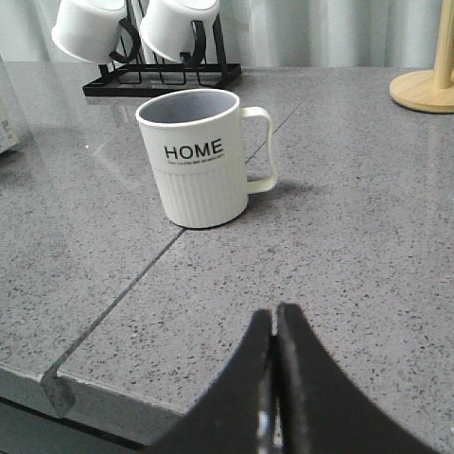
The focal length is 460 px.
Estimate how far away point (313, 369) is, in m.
0.083
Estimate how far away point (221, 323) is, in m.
0.300
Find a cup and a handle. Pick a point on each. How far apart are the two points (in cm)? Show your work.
Cup: pixel (190, 127), depth ≈ 34.1 cm
Handle: pixel (263, 184), depth ≈ 42.0 cm
Difference in the image plane ≈ 6.3 cm
Depth difference = 42.0 - 34.1 = 7.9 cm
Total distance = sqrt(difference in the image plane^2 + depth difference^2) = sqrt(6.3^2 + 7.9^2) = 10.1 cm
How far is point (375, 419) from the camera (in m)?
0.068
